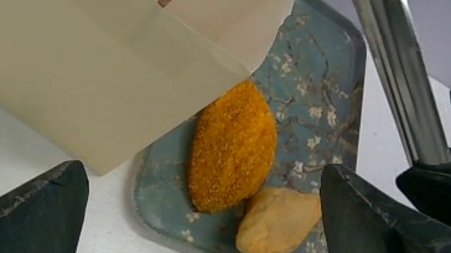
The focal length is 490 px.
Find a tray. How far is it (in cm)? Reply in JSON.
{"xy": [309, 77], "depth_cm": 72.4}
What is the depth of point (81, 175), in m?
0.147
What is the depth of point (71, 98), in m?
0.408
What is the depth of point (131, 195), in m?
0.521
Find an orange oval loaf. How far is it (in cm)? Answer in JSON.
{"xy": [234, 144], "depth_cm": 54.1}
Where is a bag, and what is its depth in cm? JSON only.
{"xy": [45, 14], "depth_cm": 33.1}
